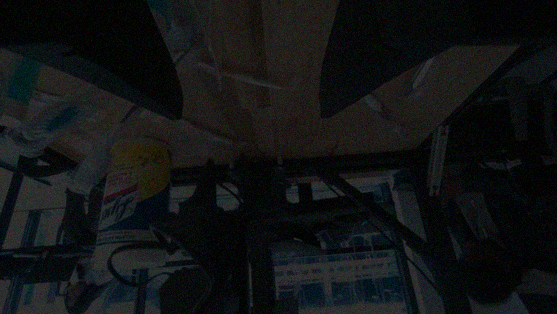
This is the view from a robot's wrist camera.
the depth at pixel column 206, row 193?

Approximately 39.1 centimetres

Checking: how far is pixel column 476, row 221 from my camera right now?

Approximately 120.4 centimetres

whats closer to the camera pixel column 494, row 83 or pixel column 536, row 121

Pixel column 494, row 83

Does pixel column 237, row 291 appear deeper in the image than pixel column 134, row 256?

No

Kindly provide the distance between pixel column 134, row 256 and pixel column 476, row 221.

Approximately 134.4 centimetres

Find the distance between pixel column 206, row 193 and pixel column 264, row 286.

Approximately 24.8 centimetres

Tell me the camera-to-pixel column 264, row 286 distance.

Approximately 52.7 centimetres

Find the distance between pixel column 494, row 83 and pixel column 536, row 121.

Approximately 92.9 centimetres

